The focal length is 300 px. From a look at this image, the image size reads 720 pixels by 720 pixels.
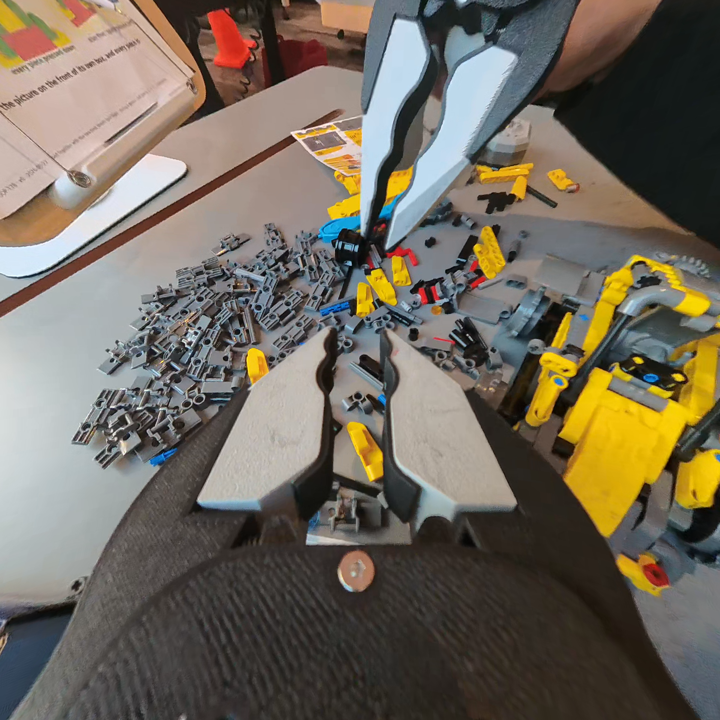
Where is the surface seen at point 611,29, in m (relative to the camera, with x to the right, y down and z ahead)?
(0.137, -0.180, 0.164)

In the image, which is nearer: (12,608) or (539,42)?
(12,608)

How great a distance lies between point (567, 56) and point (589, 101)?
5.1 cm

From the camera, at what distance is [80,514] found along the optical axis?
0.557 feet

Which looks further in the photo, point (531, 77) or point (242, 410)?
point (531, 77)

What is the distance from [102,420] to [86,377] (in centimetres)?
5.0

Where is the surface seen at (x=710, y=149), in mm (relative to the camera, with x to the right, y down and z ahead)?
(211, -127, 182)

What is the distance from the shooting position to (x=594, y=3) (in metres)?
0.154

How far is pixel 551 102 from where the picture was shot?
0.236 m

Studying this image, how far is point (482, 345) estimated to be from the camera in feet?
0.722

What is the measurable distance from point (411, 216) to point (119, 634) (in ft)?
0.639

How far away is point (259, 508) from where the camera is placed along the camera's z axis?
63 millimetres

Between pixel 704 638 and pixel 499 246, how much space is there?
27.7 centimetres

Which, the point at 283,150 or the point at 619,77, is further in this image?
the point at 283,150

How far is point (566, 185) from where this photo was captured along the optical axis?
0.326m

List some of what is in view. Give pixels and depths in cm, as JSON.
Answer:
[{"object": "grey table", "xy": [58, 448], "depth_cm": 19.1}, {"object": "black wheel hub", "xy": [348, 249], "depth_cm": 25.3}, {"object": "part-built yellow vehicle model", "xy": [623, 428], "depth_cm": 13.5}, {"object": "small grey connector", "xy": [356, 401], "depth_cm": 19.5}, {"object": "sticker sheet", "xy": [331, 144], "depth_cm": 40.3}, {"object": "paper stand", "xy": [78, 117], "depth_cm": 23.7}]

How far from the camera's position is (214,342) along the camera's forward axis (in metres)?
0.219

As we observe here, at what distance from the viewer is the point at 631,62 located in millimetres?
178
